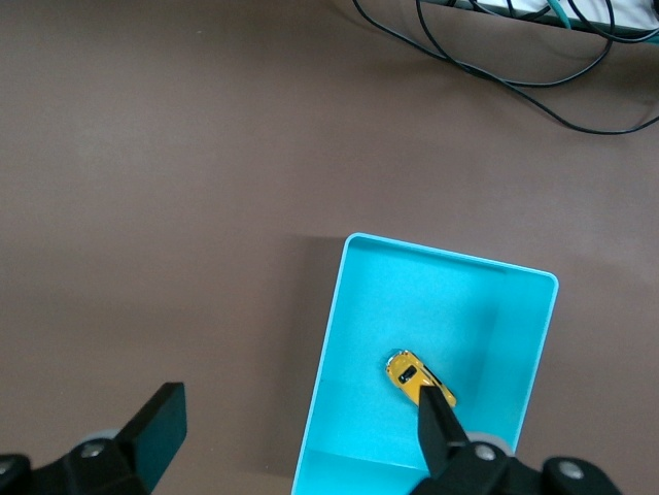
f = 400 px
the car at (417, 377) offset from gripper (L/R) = 119 millimeters to the right
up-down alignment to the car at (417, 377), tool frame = 135 millimeters down
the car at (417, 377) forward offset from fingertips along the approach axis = 309 millimeters
